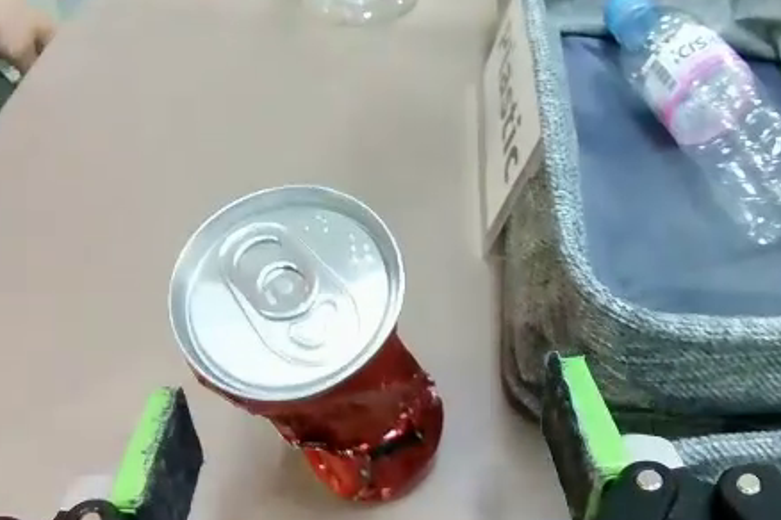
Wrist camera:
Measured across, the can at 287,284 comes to 41 mm.
